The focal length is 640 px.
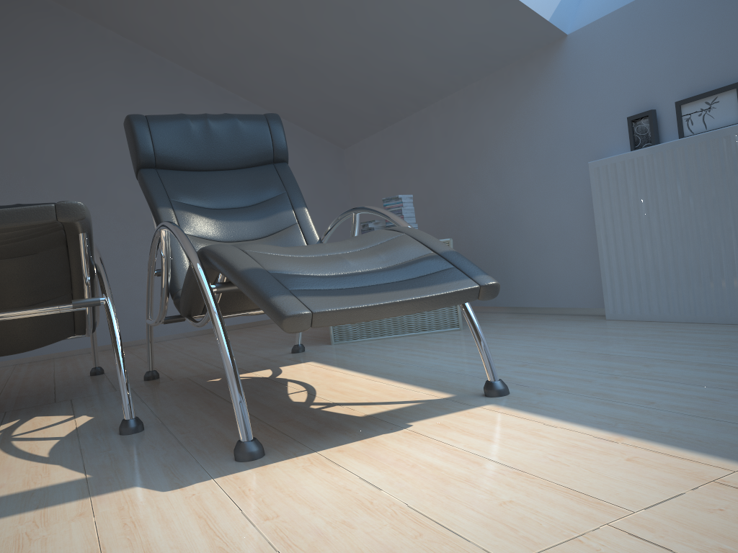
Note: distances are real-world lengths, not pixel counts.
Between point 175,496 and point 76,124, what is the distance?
4384 mm

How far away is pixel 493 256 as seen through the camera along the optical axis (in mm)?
4174

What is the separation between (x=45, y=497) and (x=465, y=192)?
134 inches

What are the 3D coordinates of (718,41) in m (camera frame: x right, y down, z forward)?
(1.46, -0.98, 2.66)

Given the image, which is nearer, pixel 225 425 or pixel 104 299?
pixel 225 425

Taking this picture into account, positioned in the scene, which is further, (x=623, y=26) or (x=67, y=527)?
(x=623, y=26)

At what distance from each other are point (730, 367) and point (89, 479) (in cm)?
179

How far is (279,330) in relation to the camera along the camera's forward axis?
4.84 meters

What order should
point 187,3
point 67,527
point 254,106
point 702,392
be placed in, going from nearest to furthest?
point 67,527, point 702,392, point 187,3, point 254,106

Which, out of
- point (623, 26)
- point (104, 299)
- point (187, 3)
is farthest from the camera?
point (187, 3)

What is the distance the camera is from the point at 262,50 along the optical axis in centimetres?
461

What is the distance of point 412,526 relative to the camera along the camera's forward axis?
105cm

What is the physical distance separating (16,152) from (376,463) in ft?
14.7

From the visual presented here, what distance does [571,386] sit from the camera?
1896 mm

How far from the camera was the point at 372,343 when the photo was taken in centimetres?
342

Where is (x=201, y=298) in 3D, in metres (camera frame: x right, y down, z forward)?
(-0.59, 0.08, 2.25)

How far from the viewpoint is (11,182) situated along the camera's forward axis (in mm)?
4750

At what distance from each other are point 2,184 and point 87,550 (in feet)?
14.4

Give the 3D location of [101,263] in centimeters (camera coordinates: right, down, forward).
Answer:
(-99, -5, 236)

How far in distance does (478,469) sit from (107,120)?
185 inches

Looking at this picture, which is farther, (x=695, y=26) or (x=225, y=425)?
(x=695, y=26)

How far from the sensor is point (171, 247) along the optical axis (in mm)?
2584

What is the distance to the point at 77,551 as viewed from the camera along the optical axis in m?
1.12
